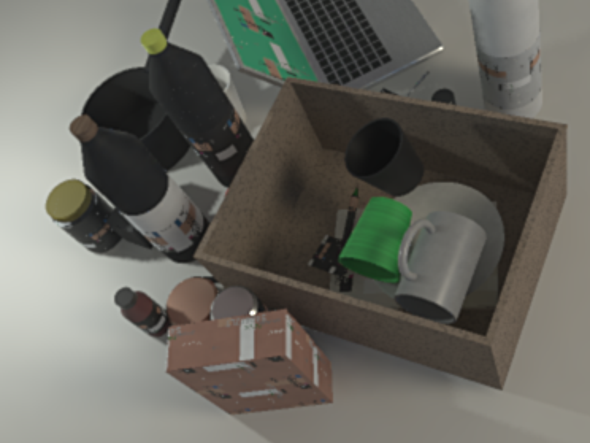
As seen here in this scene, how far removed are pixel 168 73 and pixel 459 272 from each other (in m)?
0.47

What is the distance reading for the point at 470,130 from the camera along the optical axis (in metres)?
0.97

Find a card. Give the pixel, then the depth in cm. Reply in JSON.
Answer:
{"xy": [329, 256], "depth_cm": 107.4}

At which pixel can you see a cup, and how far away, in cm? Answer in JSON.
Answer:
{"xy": [379, 153], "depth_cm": 99.8}

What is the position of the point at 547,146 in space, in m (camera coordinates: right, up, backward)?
(0.325, 0.096, -0.926)

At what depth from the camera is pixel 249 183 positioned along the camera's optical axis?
102.6 centimetres

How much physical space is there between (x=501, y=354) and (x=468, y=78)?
506 mm

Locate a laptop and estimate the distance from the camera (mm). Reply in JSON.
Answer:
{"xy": [321, 23], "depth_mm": 1323}

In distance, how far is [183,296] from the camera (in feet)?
3.62

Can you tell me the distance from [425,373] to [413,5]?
2.156 ft

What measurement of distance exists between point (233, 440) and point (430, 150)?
0.49 meters

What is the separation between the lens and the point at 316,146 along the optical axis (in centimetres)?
117.6

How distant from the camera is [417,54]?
3.994 ft

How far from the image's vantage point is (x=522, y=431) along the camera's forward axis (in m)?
0.89

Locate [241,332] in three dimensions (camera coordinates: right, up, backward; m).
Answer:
(-0.061, -0.129, -0.853)

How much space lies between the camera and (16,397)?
45.31 inches

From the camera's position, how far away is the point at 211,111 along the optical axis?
1.06 metres
